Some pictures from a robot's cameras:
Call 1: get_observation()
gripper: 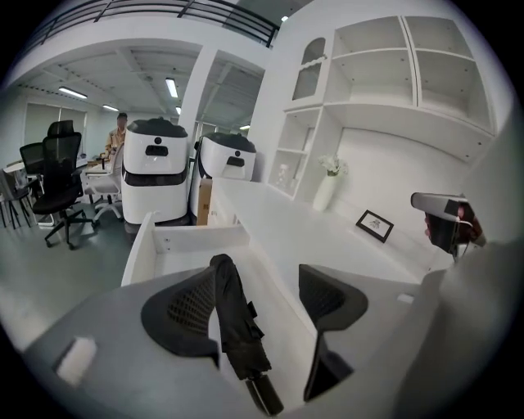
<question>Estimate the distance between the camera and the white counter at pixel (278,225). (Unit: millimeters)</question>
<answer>roughly 345 mm</answer>
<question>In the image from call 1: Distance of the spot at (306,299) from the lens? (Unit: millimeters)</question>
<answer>roughly 74 mm</answer>
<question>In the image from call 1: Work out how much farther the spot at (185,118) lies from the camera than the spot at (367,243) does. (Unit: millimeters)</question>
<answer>roughly 828 mm</answer>
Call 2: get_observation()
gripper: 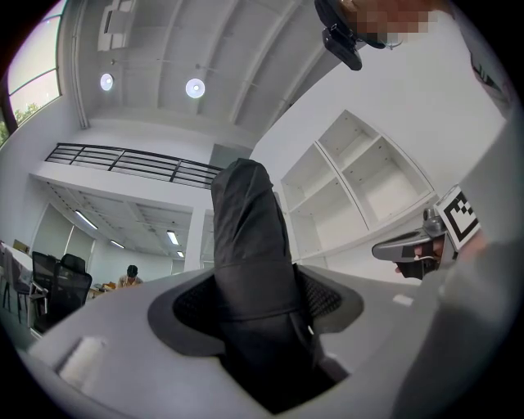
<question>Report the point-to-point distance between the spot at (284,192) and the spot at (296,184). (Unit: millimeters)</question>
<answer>roughly 177 mm</answer>
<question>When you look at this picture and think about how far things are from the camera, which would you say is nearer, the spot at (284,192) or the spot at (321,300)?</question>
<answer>the spot at (321,300)</answer>
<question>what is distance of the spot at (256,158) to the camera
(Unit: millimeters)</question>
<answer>roughly 2421 mm</answer>
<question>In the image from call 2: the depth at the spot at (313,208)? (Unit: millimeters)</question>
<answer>roughly 808 mm</answer>
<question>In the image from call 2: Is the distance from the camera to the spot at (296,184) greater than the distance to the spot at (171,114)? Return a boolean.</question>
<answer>false</answer>
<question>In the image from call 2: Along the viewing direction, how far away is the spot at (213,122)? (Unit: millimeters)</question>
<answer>roughly 3759 mm</answer>
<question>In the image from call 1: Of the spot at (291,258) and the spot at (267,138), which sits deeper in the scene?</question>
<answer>the spot at (267,138)</answer>
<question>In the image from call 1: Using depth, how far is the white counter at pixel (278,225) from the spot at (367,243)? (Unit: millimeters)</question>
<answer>roughly 341 mm</answer>
